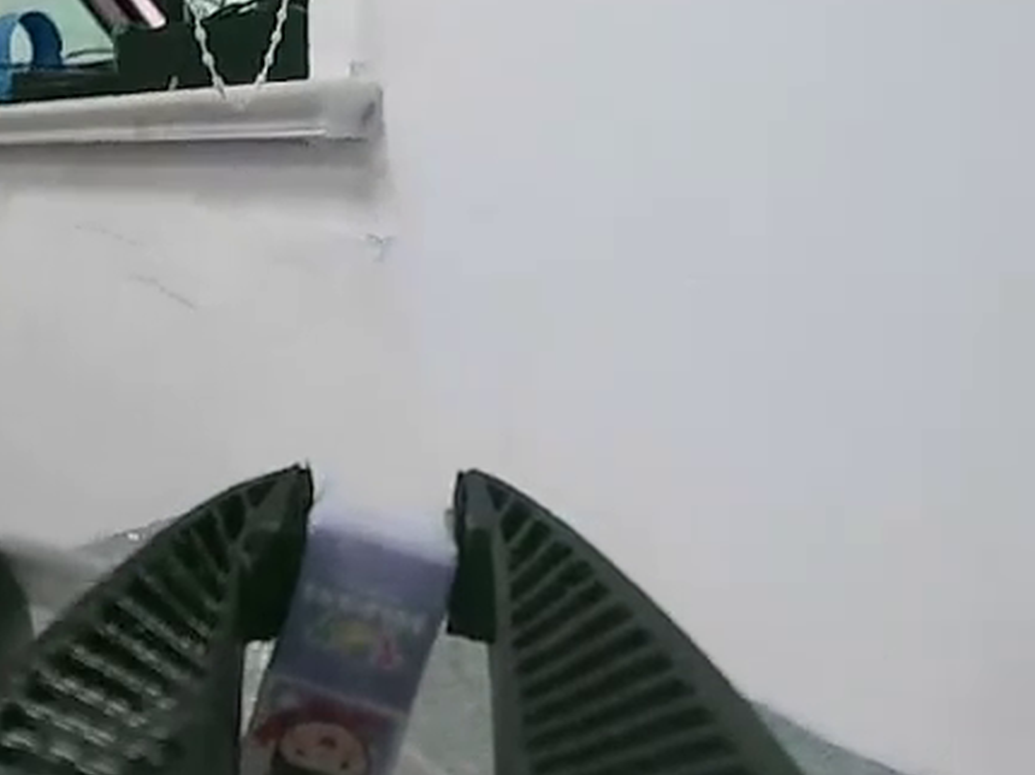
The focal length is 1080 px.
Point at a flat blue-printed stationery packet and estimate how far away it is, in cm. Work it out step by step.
Location: (342, 634)
Endpoints: (268, 665), (411, 710)
Size in the image = sqrt((411 - 268)**2 + (710 - 665)**2) = 150 px
Real size ~ 1.7 cm
Depth = focal length * real size / size in the image = 1080 * 1.7 / 150 = 12.2 cm
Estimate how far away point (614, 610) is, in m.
0.099
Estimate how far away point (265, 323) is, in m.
0.649
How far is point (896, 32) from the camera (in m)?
0.382
